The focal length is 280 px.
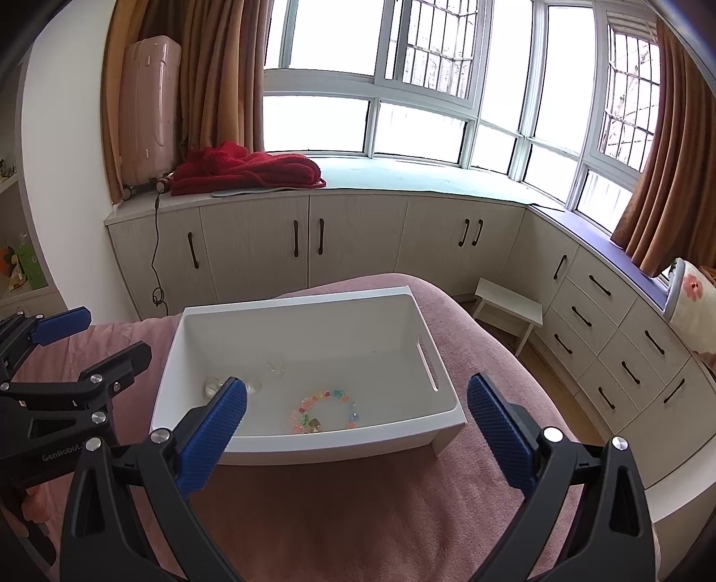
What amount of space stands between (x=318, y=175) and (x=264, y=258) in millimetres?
330

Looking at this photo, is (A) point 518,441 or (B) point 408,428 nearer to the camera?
(A) point 518,441

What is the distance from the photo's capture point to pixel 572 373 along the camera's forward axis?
3.132 ft

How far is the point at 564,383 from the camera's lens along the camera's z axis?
995 millimetres

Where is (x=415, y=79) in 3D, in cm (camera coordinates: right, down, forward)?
(32.4, -122.2, 115.1)

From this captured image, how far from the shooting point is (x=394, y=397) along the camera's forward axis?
32.6 cm

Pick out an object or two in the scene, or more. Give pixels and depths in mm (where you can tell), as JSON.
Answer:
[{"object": "small white stool", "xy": [508, 309], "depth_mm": 1078}, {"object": "white plastic bin", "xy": [313, 443], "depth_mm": 191}, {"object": "pastel bead bracelet", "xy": [325, 410]}, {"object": "red blanket", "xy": [251, 173], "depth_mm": 743}]

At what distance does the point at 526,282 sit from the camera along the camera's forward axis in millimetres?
1203

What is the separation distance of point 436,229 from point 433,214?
72 mm

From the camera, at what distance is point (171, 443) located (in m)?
0.061

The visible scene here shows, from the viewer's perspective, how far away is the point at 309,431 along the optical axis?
28.9 centimetres

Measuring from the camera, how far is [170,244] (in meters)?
0.728

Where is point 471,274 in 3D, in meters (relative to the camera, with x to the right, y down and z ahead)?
(0.560, -0.114, 1.276)

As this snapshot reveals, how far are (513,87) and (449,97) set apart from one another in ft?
2.125

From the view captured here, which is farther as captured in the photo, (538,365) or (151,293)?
(538,365)

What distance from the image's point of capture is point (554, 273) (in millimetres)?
1031

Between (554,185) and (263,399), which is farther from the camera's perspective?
(554,185)

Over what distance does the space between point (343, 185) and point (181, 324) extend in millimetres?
722
